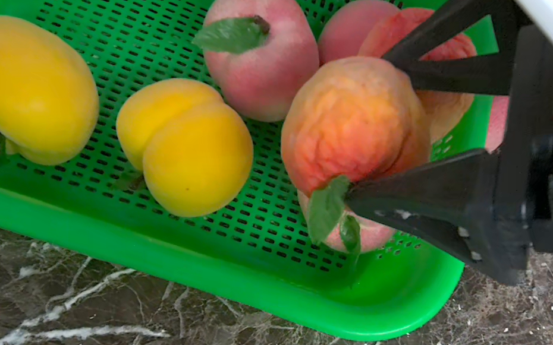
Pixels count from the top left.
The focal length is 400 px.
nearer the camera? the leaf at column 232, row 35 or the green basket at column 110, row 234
green basket

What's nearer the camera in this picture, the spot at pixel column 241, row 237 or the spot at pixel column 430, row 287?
spot at pixel column 430, row 287

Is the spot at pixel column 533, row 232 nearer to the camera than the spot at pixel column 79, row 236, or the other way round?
spot at pixel column 533, row 232

